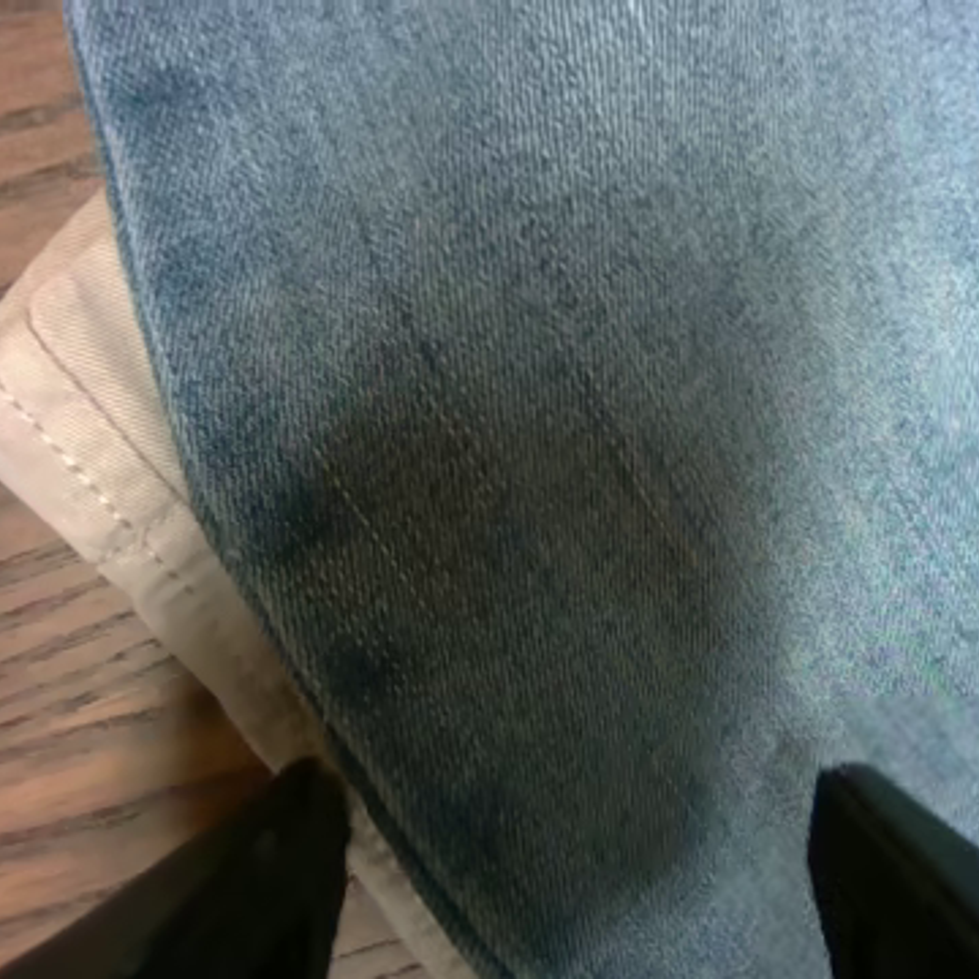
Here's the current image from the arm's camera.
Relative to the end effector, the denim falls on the right.
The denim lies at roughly 107 millimetres from the camera.
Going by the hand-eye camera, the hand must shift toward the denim up.
